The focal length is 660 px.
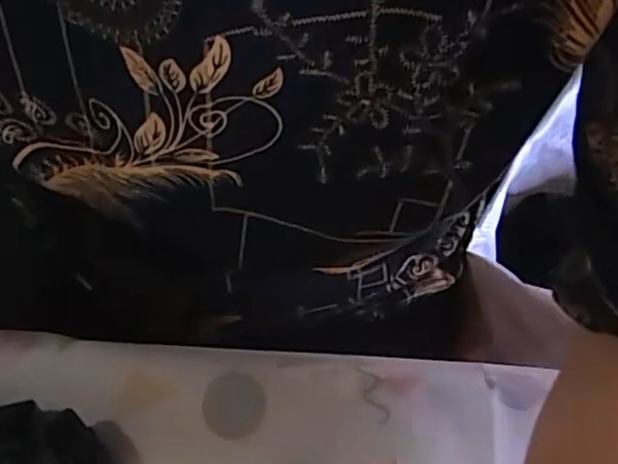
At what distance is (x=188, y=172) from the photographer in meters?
0.304

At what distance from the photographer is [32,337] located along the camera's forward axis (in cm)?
33.4

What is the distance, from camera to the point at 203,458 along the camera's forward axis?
310 mm

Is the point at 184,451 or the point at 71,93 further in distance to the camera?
the point at 184,451

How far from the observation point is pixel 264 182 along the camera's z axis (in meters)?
0.310

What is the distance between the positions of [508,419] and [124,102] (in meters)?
0.234

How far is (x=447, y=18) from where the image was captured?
22.7 centimetres

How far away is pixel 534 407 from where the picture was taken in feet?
1.079

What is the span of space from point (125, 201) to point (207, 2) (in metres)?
0.144

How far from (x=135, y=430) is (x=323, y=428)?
0.092m

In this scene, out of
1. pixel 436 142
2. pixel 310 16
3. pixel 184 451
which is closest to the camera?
pixel 310 16

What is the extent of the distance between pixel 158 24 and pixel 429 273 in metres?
0.273

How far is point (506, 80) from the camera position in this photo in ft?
0.788

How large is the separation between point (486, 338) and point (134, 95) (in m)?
0.324

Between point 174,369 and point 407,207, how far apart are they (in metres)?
0.141

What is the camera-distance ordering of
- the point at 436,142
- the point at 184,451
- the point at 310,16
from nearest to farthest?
the point at 310,16 → the point at 436,142 → the point at 184,451

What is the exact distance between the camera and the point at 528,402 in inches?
13.10

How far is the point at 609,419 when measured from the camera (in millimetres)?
243

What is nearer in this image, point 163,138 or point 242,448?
point 163,138

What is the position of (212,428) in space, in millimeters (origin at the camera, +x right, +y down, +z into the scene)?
(-47, 95, 315)

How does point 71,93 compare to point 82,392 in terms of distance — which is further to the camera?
point 82,392

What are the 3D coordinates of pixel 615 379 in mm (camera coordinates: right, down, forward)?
(113, 55, 250)

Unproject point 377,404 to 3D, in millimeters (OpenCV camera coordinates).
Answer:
(33, 86, 327)
